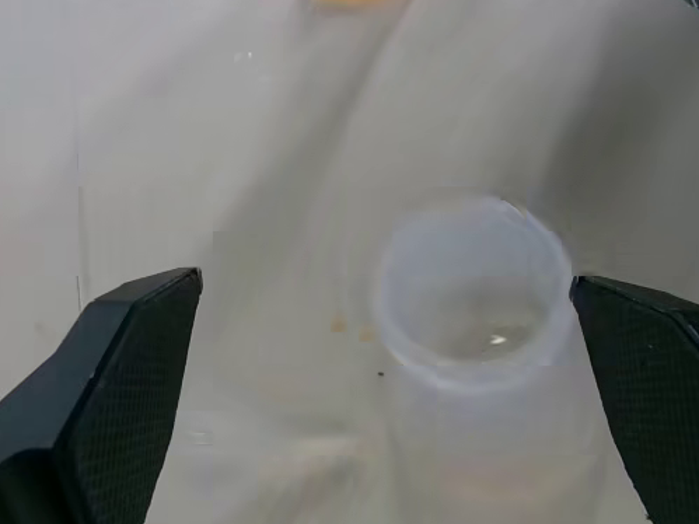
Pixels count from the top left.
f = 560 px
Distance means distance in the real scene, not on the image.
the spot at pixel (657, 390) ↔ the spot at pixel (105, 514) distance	7 cm
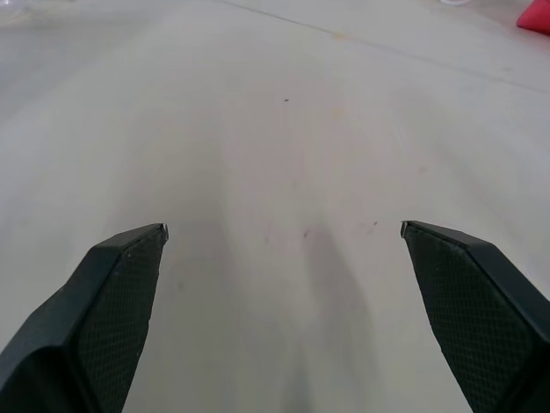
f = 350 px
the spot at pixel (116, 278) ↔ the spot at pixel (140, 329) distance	2 cm
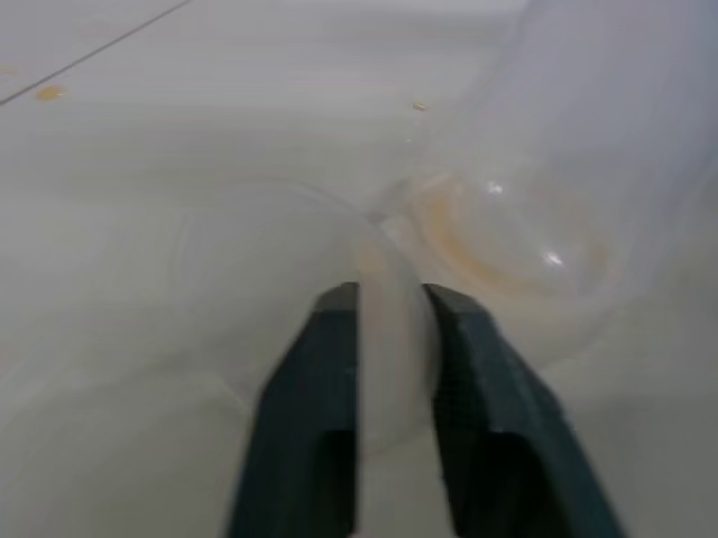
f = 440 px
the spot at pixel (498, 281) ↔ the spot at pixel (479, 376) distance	9 cm
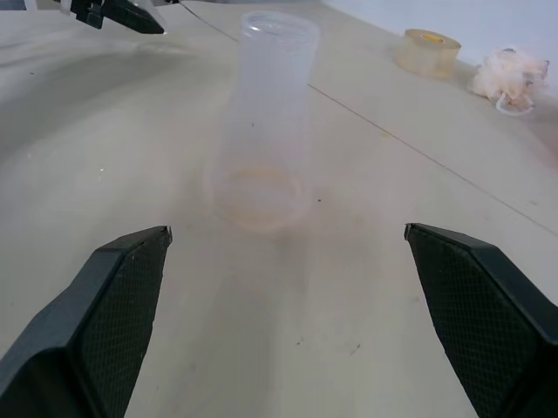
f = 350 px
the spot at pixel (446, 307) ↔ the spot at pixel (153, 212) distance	22 cm
